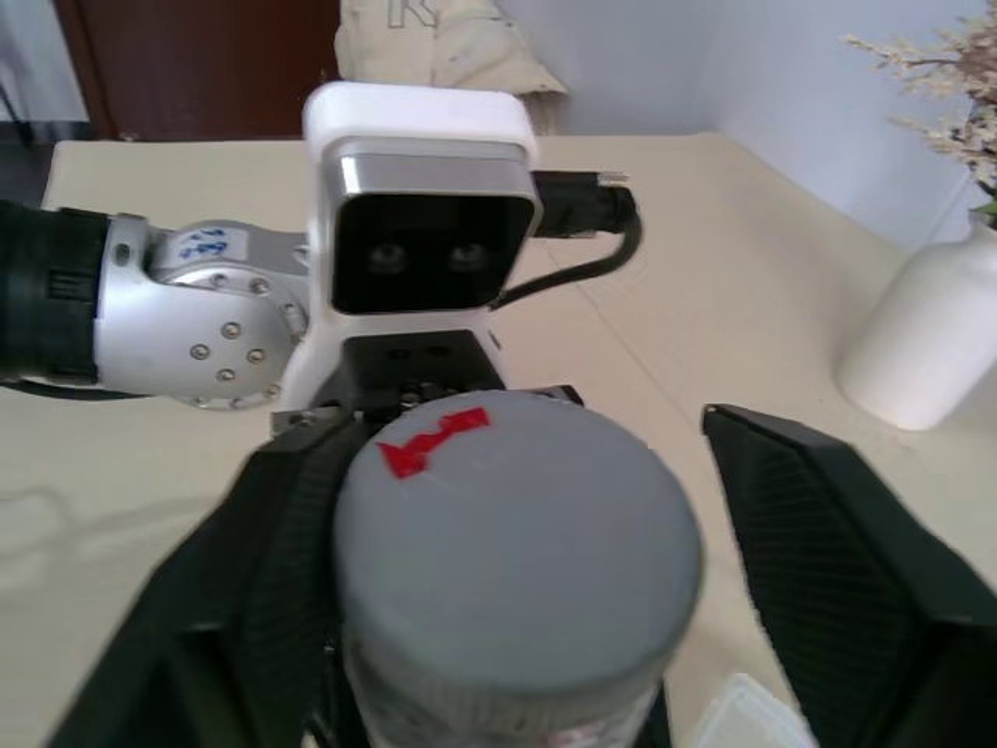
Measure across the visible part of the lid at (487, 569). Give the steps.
Actual size: about 4.4 cm
Endpoints: (335, 569), (701, 569)
Apparent size = 701 - 335 = 366 px
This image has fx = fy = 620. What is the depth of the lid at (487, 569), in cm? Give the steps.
Depth = focal length * actual size / apparent size = 620 * 4.4 / 366 = 7.5 cm
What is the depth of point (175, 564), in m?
0.061
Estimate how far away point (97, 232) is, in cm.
18.0
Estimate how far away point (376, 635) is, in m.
0.067
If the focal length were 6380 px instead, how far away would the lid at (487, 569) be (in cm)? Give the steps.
Depth = focal length * actual size / apparent size = 6380 * 4.4 / 366 = 76.7 cm
